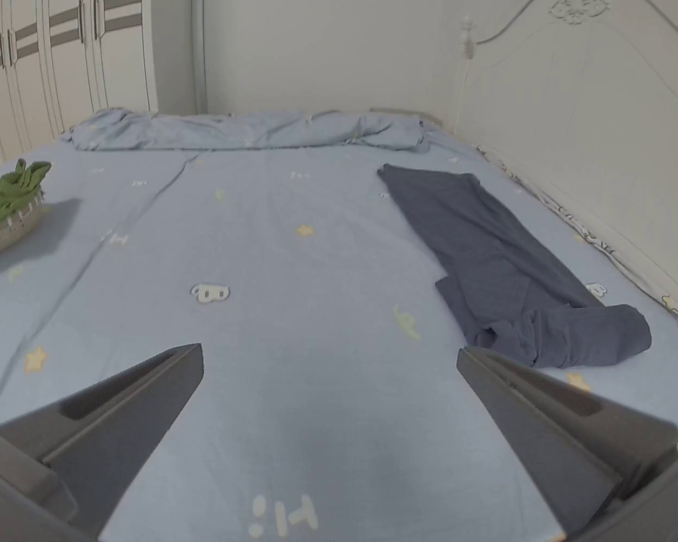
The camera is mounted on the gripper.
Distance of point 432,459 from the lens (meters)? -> 0.215 metres.
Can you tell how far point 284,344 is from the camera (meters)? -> 0.296 metres.
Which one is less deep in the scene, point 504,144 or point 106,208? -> Point 106,208.
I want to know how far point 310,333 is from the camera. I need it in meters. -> 0.311 metres.
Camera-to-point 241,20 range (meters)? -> 1.226 metres.
